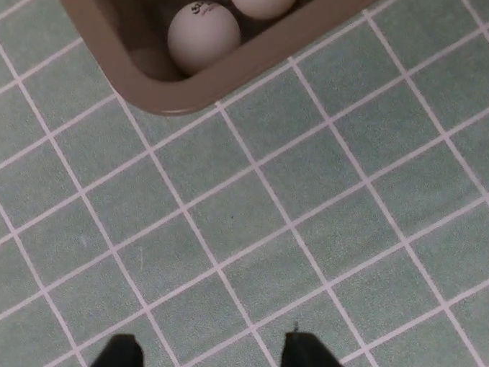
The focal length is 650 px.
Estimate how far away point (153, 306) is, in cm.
37.2
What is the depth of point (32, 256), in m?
0.39
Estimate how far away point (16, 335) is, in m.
0.38
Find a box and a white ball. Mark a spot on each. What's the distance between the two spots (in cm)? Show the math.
Box: pixel (121, 8), depth: about 32.8 cm
White ball: pixel (204, 32), depth: about 33.8 cm
Offset across the image: about 4.3 cm
Depth offset = 33.8 - 32.8 = 1.0 cm
Total distance = sqrt(offset across the image^2 + depth offset^2) = sqrt(4.3^2 + 1.0^2) = 4.4 cm
